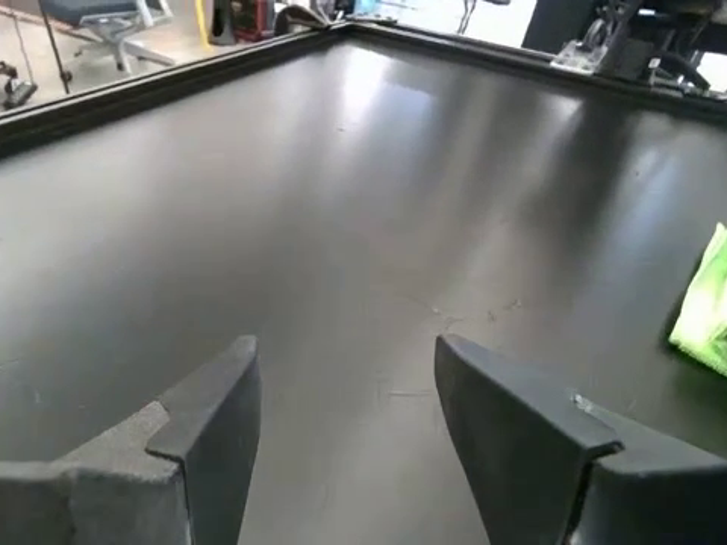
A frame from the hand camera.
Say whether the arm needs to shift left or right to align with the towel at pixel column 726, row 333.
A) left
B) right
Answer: B
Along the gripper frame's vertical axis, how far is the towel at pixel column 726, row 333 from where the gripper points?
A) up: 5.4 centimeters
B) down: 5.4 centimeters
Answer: B
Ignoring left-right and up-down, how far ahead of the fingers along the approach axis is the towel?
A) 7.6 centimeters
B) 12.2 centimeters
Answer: B
